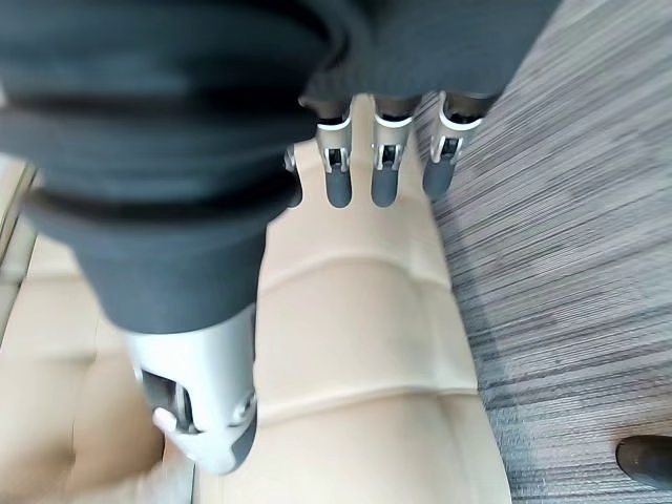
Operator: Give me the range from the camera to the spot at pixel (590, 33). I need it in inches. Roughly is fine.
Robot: 25 in or so.
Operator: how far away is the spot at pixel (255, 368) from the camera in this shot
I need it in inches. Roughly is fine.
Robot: Approximately 18 in.
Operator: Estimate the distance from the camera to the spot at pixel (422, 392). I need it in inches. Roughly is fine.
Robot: It's roughly 16 in from the lens.
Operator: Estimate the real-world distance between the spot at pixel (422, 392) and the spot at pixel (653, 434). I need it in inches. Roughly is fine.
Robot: Roughly 14 in.
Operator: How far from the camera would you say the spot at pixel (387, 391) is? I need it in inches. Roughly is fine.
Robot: Around 15 in.
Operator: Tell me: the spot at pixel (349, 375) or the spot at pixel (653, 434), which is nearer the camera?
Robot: Should be the spot at pixel (349, 375).
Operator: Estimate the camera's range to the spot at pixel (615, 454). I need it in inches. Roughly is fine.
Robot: Looks like 19 in.
